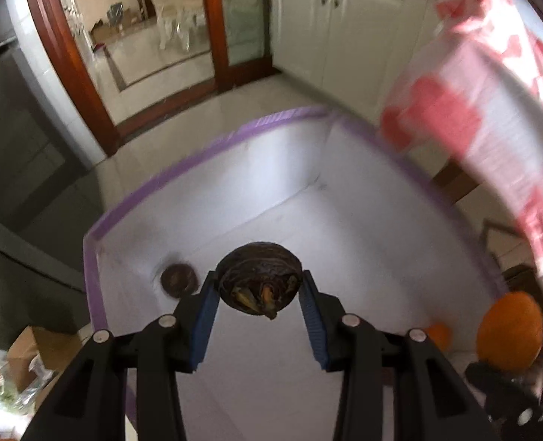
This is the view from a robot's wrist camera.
How much distance separates the camera from the point at column 201, row 142? Give it in inches.
Answer:
I'd say 38.9 inches.
camera to the point at column 362, row 269 distance pls
Give it in inches.
Answer:
I'd estimate 9.4 inches.
Between the point at column 373, row 109 and the point at column 362, row 232, what's closest to the camera?
Answer:
It's the point at column 362, row 232.
Work out how far the point at column 121, row 227 is from the camera's viewpoint. Give it in inches.
Answer:
Around 5.9 inches.
How far back from the lens is the point at column 195, row 51? Give it in inches.
Answer:
I'd say 61.8 inches.
